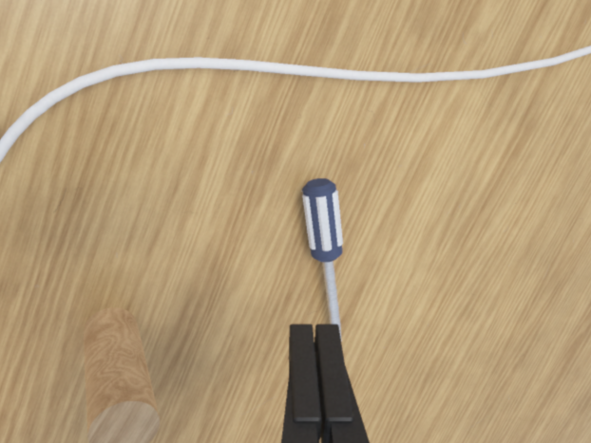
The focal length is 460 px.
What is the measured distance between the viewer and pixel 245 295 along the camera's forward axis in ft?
0.899

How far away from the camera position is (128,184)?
223 millimetres

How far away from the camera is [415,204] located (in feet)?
1.004

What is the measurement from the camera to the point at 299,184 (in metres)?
0.264

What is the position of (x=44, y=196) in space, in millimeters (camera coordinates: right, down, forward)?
(-116, -11, 209)

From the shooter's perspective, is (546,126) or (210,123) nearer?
(210,123)

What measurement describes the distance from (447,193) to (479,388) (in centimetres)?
20.1

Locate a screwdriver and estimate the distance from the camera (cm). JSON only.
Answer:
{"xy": [324, 234], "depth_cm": 25.9}

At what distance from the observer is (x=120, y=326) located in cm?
22.6

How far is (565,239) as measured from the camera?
0.388 m

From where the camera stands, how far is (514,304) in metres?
0.390

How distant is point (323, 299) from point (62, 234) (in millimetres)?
161

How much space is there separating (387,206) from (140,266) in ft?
0.509

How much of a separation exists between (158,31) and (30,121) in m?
0.068

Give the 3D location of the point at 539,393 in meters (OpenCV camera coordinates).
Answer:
(0.238, 0.168, 0.457)

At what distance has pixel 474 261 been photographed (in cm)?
35.0
